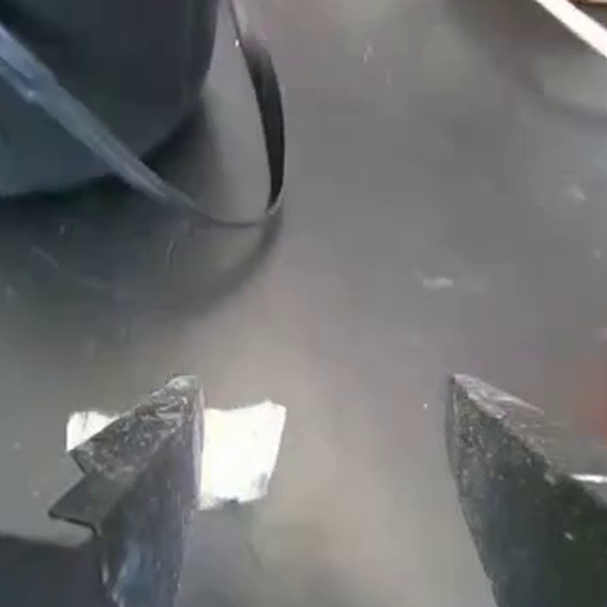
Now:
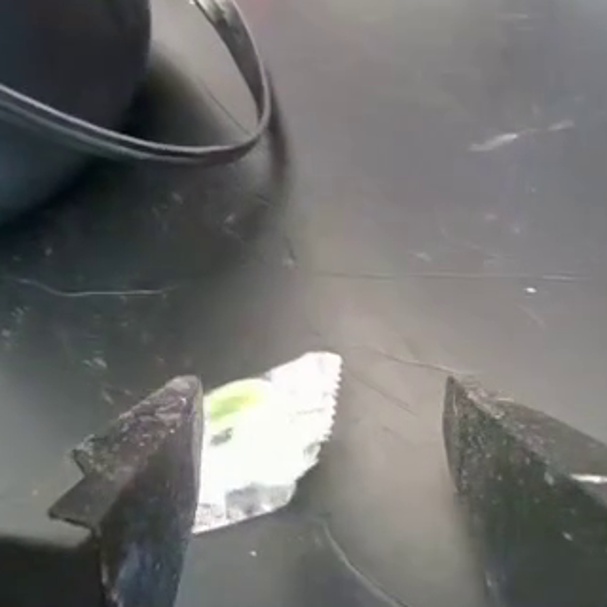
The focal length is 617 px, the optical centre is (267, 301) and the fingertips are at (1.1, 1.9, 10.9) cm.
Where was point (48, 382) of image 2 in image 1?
[39, 352]
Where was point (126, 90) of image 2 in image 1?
[172, 121]
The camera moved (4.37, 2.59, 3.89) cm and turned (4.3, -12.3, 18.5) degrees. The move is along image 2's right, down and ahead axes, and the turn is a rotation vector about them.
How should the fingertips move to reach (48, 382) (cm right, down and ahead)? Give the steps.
Match in image 1: (39, 352)
Lens distortion: small
Corrected for the turn = (39, 352) rotated by (-4.3, 12.3, -18.5) degrees = (210, 441)
Parallax in x = 210 − 48 = 162 px
Pixels from centre = 210 − 267 = -57 px
Depth = (focal length × move right − pixels from centre × move ahead) / parallax = (617 × 4.37 − (-57) × 3.89) / 162 = (2696.29 − (-221.73)) / 162 = 2918.02 / 162 = 18.0 cm
Right of the camera = (x − centre x) × depth / focal length = (48 − 267) × 18.0 / 617 = -6.4 cm
Down from the camera = (y − centre y) × depth / focal length = (382 − 301) × 18.0 / 617 = 2.4 cm
From the fingertips = (right, down, depth) − fingertips = (-6.4, 2.4, 18.0) − (1.1, 1.9, 10.9) = (-7.5, 0.5, 7.1) cm
Between the fingers? no
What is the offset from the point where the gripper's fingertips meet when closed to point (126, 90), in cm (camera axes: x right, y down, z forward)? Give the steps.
Match in image 1: (172, 121)
Lens distortion: small
Corrected for the turn = (172, 121) rotated by (-4.3, 12.3, -18.5) degrees = (261, 189)
Parallax in x = 261 − 126 = 135 px
Pixels from centre = 261 − 267 = -6 px
Depth = (focal length × move right − pixels from centre × move ahead) / parallax = (617 × 4.37 − (-6) × 3.89) / 135 = (2696.29 − (-23.34)) / 135 = 2719.63 / 135 = 20.1 cm
Right of the camera = (x − centre x) × depth / focal length = (126 − 267) × 20.1 / 617 = -4.6 cm
Down from the camera = (y − centre y) × depth / focal length = (90 − 301) × 20.1 / 617 = -6.9 cm
From the fingertips = (right, down, depth) − fingertips = (-4.6, -6.9, 20.1) − (1.1, 1.9, 10.9) = (-5.7, -8.8, 9.2) cm
Between the fingers? no
